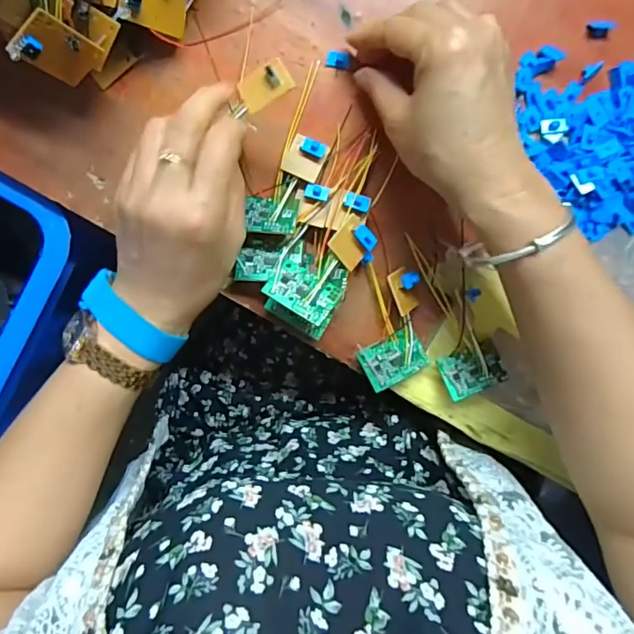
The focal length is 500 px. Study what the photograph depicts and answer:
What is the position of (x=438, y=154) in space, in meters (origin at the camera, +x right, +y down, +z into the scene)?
(0.063, -0.087, 0.267)

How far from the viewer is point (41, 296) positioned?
1.124 ft

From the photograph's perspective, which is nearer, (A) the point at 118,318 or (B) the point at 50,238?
(A) the point at 118,318

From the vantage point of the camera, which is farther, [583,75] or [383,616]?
[583,75]

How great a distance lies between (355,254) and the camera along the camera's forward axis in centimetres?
32.5

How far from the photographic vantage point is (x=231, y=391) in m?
0.446

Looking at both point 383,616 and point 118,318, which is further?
point 118,318

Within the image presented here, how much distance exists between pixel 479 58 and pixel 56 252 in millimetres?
292

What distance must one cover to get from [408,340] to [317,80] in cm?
18.8

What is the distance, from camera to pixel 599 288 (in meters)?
0.281

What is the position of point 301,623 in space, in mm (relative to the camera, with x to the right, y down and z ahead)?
(-8, 125, 222)

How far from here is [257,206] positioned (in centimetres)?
32.5

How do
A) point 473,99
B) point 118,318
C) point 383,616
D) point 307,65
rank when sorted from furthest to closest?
point 307,65 → point 118,318 → point 473,99 → point 383,616

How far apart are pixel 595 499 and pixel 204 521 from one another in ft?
0.744

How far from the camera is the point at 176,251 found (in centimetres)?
25.1

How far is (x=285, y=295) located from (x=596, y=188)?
0.705 ft

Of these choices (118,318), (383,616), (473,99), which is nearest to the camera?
(383,616)

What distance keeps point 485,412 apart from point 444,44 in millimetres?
252

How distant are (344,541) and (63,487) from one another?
6.67 inches

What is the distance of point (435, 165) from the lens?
0.271 meters

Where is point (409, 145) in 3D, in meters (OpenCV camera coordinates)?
(0.049, -0.095, 0.274)

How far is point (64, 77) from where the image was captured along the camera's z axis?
26.6cm

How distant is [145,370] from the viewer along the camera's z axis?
0.969 ft
